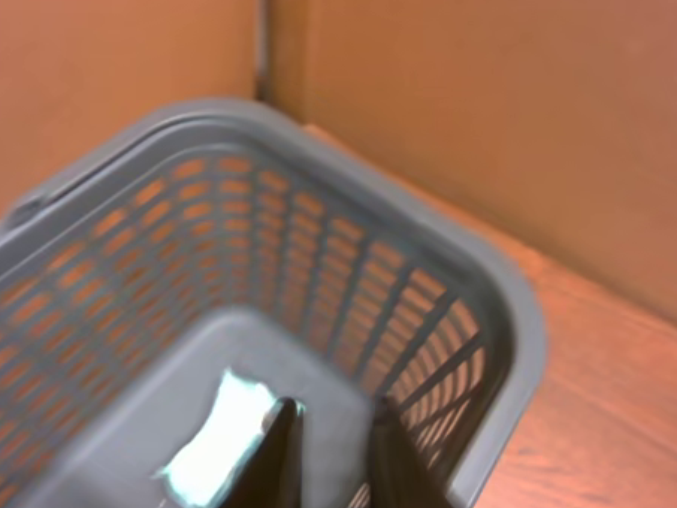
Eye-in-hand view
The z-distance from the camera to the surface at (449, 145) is 66 cm.
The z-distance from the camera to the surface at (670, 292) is 61 cm.
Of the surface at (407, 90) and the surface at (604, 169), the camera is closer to the surface at (604, 169).
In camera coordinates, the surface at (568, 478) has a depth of 50 cm.
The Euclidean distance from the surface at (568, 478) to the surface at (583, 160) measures 35 cm.
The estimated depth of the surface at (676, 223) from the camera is 54 cm.
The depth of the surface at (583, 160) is 56 cm.
